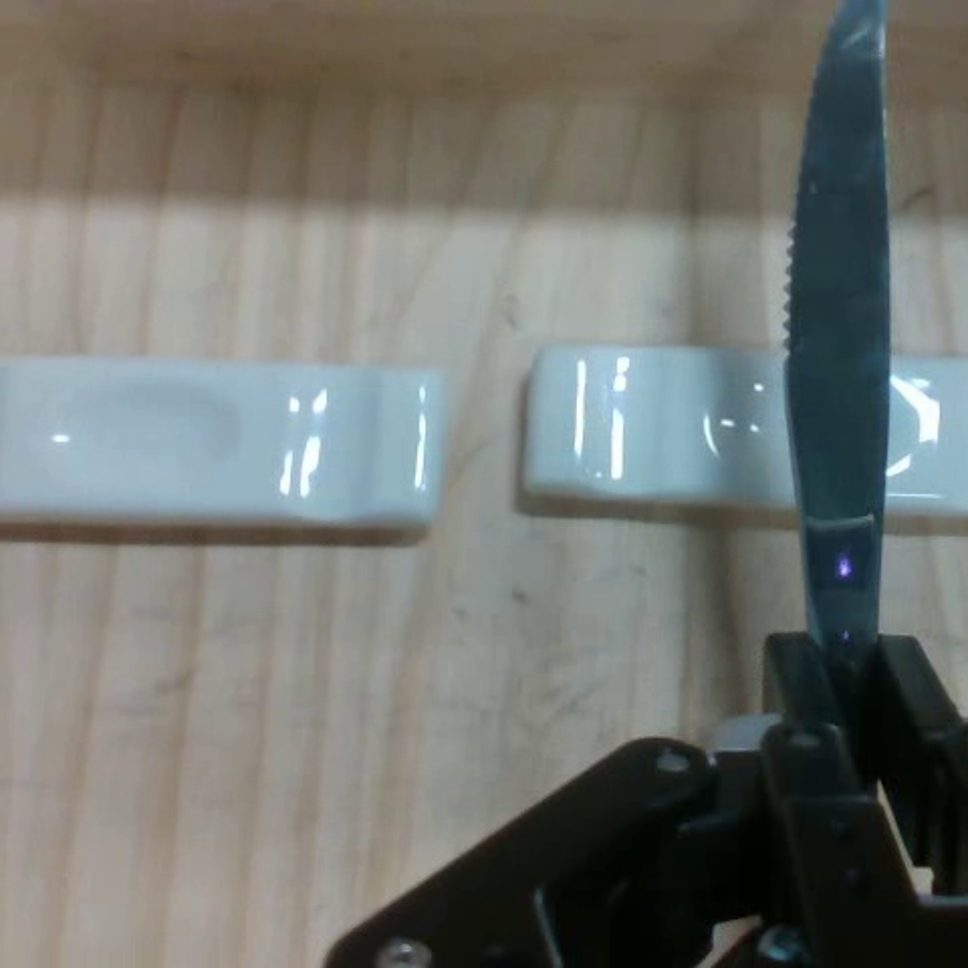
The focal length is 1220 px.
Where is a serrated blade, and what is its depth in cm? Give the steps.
Position in the image: (835, 372)
Opposite edges: (789, 323), (888, 323)
Size in pixels = 888 - 789 = 99 px
Actual size ≈ 1.4 cm
Distance from the camera = focal length · actual size / size in pixels = 1220 · 1.4 / 99 = 17.3 cm
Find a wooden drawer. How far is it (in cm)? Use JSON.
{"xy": [253, 735], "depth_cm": 23.3}
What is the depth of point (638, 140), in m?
0.266
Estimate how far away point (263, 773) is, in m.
0.231
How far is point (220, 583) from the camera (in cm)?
24.0
